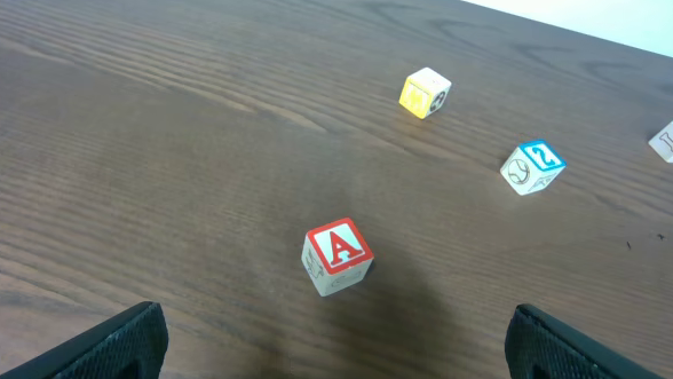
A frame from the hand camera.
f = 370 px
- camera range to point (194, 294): 20.8 cm
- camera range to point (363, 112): 33.5 cm
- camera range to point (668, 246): 29.8 cm
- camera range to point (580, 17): 54.0 cm
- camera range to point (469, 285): 24.3 cm
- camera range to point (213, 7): 40.5 cm
